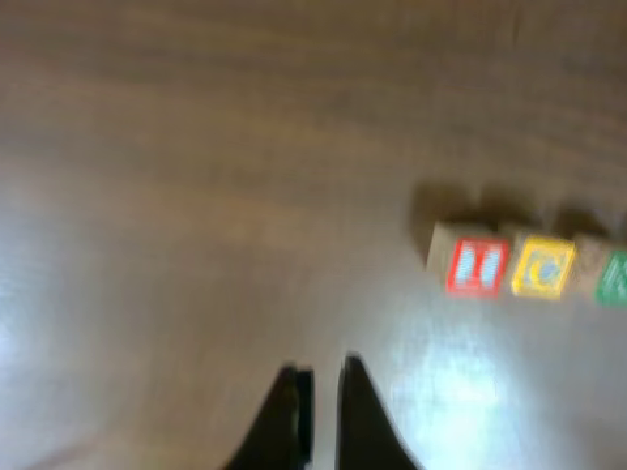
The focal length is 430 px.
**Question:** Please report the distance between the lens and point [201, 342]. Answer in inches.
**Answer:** It's 10.3in away.

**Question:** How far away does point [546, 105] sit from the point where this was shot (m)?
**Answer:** It's about 0.234m away.

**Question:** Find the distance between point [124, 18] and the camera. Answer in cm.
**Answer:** Estimated at 20.2cm.

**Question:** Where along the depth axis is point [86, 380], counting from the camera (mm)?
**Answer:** Maybe 262mm.

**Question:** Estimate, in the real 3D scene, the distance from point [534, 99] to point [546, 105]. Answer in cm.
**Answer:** About 0.8cm.

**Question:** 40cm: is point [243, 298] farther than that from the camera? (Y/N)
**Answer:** N

